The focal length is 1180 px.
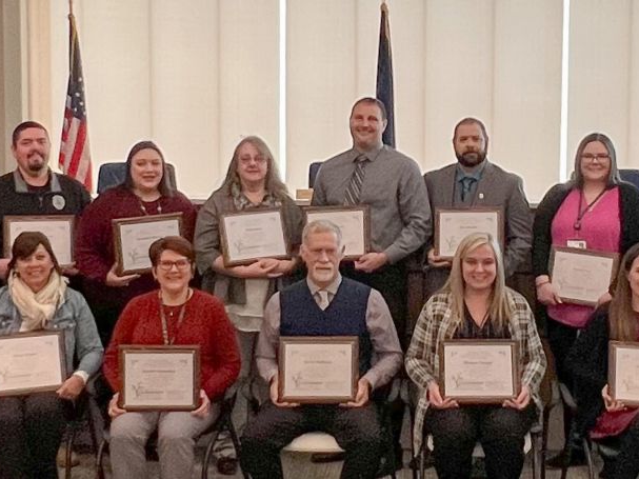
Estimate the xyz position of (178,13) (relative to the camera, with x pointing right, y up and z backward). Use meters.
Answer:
(-0.93, 1.50, -7.86)

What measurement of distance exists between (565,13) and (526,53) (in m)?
0.38

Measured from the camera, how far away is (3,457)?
4.35 metres

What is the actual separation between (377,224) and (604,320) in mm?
1127

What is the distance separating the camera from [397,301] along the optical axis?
5072mm

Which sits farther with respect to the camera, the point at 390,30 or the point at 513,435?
the point at 390,30

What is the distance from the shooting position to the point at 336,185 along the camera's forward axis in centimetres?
507

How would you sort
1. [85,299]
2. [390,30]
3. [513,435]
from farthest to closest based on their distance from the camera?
[390,30] > [85,299] > [513,435]

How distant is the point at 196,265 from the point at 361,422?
1105 mm

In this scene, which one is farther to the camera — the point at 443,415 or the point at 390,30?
the point at 390,30

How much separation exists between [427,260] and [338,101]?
3.09 m

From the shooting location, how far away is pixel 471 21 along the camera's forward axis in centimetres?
777

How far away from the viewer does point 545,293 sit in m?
4.74

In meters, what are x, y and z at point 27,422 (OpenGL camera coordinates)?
(-1.06, -0.67, -4.35)

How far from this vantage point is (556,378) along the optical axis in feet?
15.2

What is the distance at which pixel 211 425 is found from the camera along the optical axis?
434 cm

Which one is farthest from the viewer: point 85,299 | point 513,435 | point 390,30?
point 390,30

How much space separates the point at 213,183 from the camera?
8068 millimetres

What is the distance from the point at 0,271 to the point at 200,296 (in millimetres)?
958

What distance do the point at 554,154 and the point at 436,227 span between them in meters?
3.18

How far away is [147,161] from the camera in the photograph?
490 centimetres

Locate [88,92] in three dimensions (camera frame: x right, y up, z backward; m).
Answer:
(-1.53, 0.98, -7.90)

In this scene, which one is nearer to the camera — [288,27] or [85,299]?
[85,299]
